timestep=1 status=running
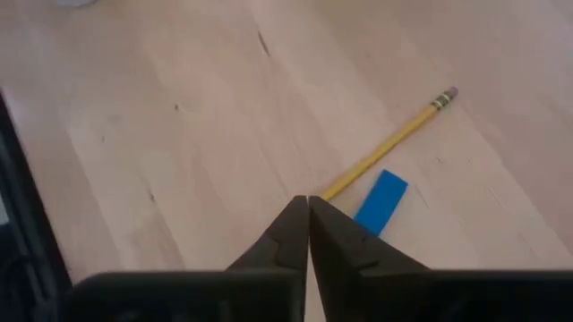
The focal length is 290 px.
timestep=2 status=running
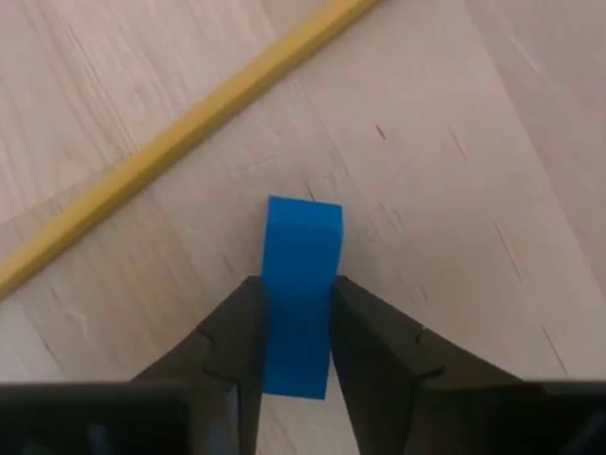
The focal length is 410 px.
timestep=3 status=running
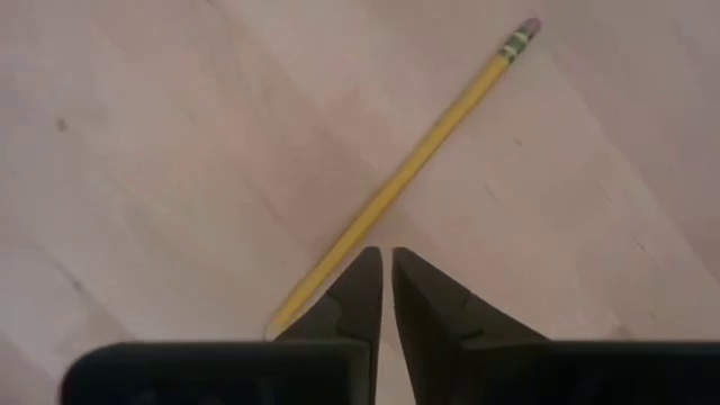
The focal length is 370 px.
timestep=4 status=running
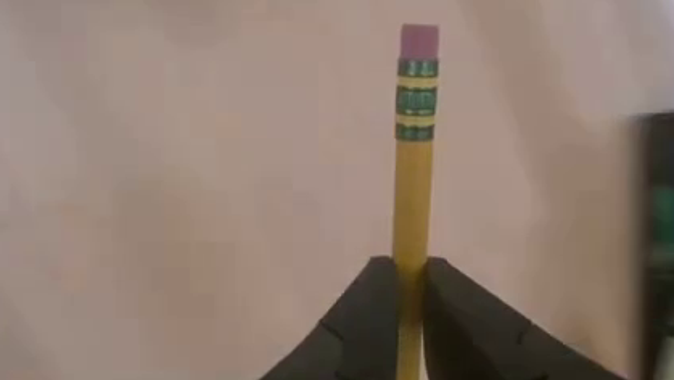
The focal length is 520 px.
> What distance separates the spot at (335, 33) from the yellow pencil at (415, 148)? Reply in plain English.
Best guess: 15.8 centimetres.
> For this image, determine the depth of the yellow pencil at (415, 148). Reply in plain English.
About 8.6 centimetres.
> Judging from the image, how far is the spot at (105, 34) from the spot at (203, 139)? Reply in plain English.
Roughly 5.3 centimetres in a straight line.
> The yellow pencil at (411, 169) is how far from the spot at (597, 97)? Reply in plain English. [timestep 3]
That's roughly 9.0 centimetres.
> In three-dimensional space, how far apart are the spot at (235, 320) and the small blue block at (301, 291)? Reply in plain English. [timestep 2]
It's about 2.4 centimetres.
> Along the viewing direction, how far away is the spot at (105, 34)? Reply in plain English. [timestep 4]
About 20.5 centimetres.
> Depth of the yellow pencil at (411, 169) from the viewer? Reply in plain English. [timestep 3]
Roughly 16.6 centimetres from the viewpoint.
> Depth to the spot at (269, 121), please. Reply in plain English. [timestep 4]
Roughly 22.2 centimetres.
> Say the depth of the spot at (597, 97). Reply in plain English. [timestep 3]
16.3 centimetres from the camera.
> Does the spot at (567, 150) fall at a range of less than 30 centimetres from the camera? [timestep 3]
yes
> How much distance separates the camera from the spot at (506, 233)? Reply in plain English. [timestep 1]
The depth is 18.9 centimetres.
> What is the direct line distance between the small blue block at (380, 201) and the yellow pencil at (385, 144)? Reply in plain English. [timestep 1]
The distance is about 4.1 centimetres.
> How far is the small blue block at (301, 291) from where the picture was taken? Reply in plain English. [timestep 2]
Maybe 9.3 centimetres.
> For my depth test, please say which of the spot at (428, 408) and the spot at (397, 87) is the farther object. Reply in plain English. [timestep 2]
The spot at (397, 87) is deeper.
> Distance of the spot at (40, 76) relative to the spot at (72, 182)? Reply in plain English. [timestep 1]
Approximately 10.8 centimetres.
